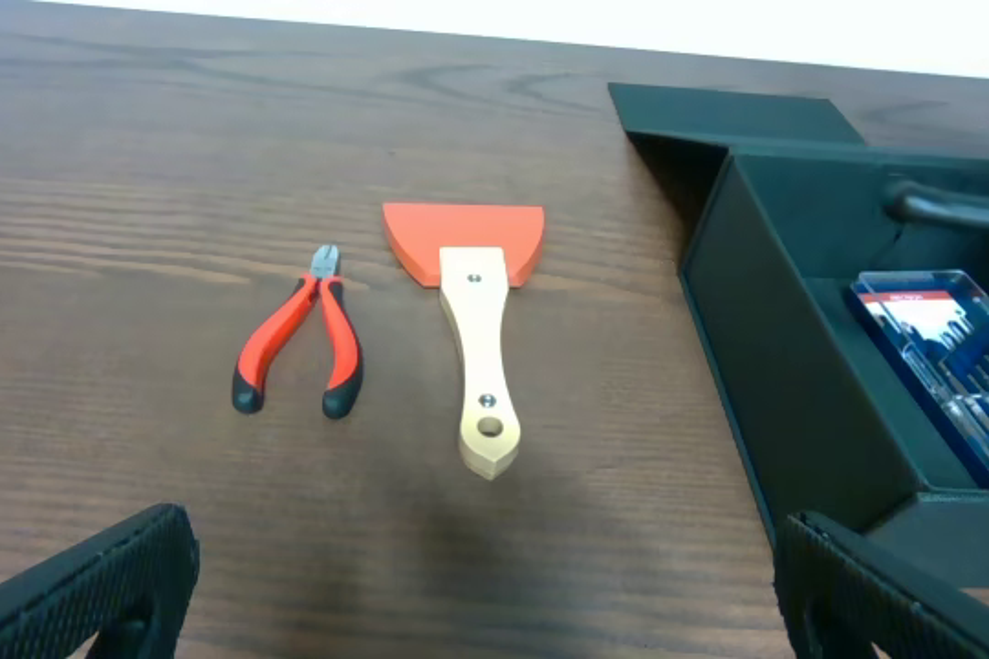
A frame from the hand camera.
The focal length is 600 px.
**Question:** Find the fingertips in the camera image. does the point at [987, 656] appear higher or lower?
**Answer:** Lower

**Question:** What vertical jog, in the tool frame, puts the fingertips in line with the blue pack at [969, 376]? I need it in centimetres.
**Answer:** 7.5 centimetres down

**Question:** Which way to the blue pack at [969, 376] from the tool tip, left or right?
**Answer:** Right

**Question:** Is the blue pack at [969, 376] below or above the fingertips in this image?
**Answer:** Above

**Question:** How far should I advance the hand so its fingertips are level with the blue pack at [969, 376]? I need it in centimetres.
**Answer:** Around 18.0 centimetres

